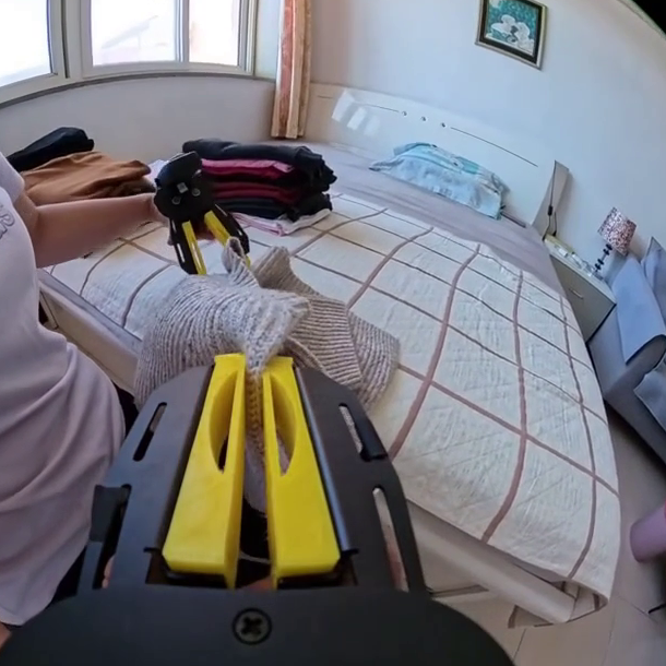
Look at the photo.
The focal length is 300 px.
> What's the depth to the spot at pixel (x=384, y=424)? A rough figure will do. Don't use digits.
forty-one centimetres
> The spot at pixel (x=411, y=328) and the spot at pixel (x=342, y=135): which is further from the camera?
the spot at pixel (x=342, y=135)
> Does the spot at pixel (x=521, y=509) fall at a range of less than 64 centimetres from the camera? Yes or no?
yes
